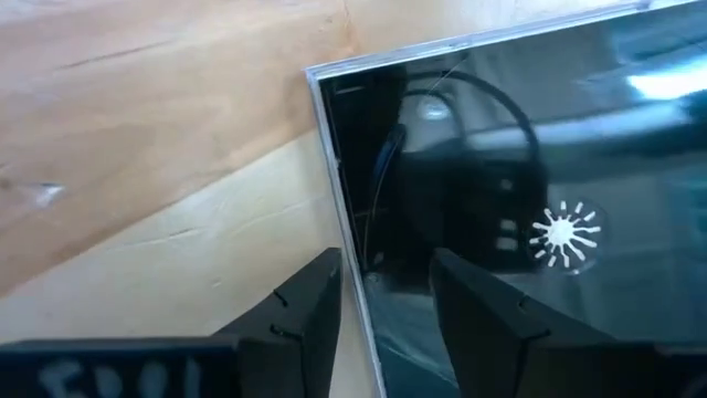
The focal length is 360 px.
> Any idea how far the surface at (54, 171) is from the surface at (460, 63)? Use a full sentence.
The segment joining the surface at (54, 171) and the surface at (460, 63) has a length of 10.7 cm.
> How far off is the surface at (611, 90) from whoever took this picture? Use a full sentence.
Looking through the camera, the surface at (611, 90) is about 11.4 cm away.
> Which of the surface at (682, 190) and the surface at (54, 171) is the camera farther from? Use a full sentence.
Comparing how far the surface at (682, 190) and the surface at (54, 171) are from the camera, the farther is the surface at (682, 190).
> Judge whether the surface at (168, 83) lies more than 4.9 cm away from the camera. (Y/N)
Y
> Camera-to-surface at (382, 231) range? Use a full sentence.
The depth of the surface at (382, 231) is 11.2 cm.
> How far are the surface at (382, 231) and the surface at (296, 168) from each other? Use a full sentence.
The distance of the surface at (382, 231) from the surface at (296, 168) is about 3.3 cm.
